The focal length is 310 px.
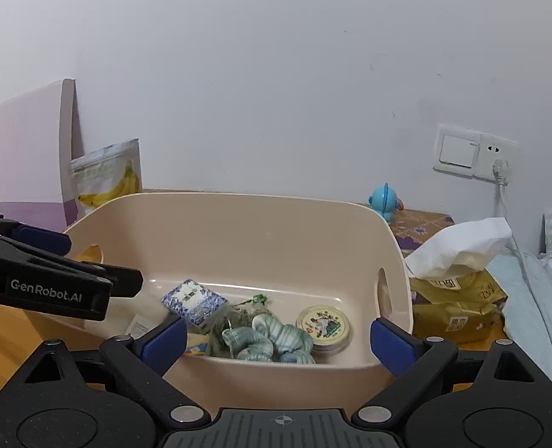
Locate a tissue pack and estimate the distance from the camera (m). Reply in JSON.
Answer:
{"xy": [456, 289], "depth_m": 0.277}

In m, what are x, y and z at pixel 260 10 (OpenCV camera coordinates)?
(-0.030, -0.385, 0.479)

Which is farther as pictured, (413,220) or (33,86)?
(33,86)

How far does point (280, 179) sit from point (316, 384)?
503 mm

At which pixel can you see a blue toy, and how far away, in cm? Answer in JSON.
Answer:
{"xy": [384, 202], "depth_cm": 49.6}

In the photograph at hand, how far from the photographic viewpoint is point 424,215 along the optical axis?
1.834ft

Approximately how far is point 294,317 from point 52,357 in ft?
0.90

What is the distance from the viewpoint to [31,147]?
611 millimetres

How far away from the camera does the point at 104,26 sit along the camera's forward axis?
1.726 ft

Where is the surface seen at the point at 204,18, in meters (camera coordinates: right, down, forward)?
(-0.136, -0.390, 0.500)

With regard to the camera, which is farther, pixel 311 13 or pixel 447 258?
pixel 311 13

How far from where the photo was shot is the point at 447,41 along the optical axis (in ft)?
1.42

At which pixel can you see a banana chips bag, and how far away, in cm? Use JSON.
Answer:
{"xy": [109, 177], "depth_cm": 44.1}

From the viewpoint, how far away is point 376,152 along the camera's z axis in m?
0.56

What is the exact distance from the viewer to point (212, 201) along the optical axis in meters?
0.33

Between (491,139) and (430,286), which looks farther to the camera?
(491,139)

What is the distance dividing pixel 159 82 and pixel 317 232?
1.559 ft

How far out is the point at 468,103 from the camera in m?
0.47

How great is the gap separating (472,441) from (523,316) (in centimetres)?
37.7

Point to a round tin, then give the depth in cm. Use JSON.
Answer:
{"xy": [323, 322], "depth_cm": 29.3}

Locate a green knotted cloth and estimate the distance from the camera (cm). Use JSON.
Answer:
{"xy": [269, 338], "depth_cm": 21.3}

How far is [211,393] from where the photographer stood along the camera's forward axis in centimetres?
15.9

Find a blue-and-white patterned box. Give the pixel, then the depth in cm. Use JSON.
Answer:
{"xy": [194, 300], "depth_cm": 31.4}
